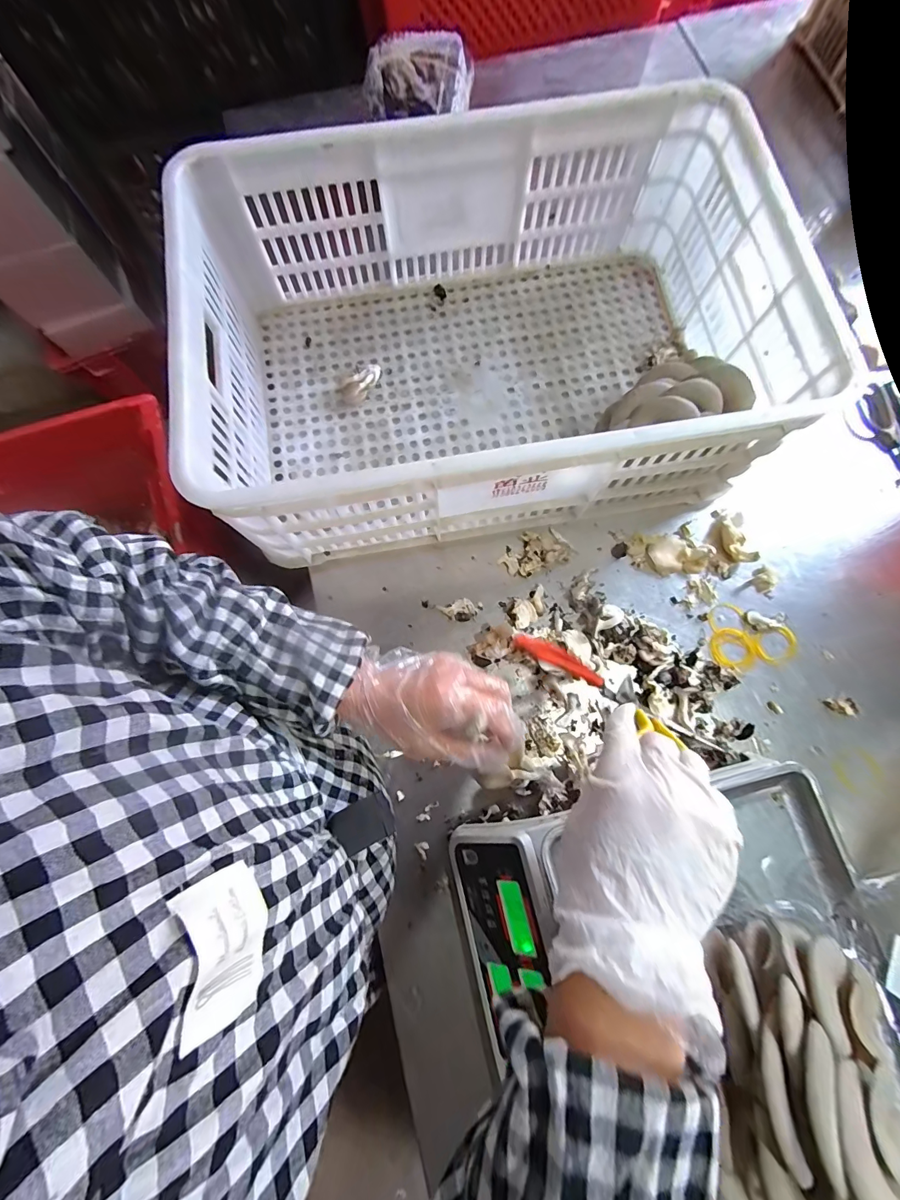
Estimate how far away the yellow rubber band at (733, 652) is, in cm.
47.8
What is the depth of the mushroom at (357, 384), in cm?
53.9
